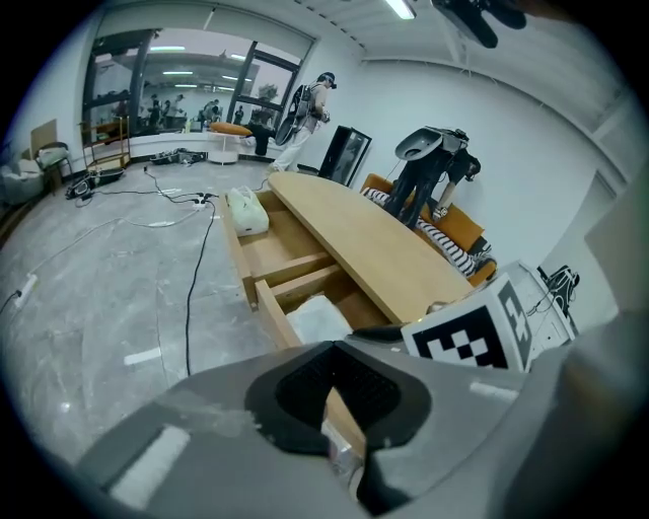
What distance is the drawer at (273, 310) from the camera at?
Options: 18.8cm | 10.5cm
18.8cm
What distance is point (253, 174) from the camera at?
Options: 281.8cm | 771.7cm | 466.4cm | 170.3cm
170.3cm
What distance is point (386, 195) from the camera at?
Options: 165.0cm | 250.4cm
165.0cm
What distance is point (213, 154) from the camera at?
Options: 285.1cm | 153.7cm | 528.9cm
153.7cm
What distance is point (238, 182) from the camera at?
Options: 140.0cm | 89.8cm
140.0cm
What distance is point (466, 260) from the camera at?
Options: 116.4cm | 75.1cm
116.4cm
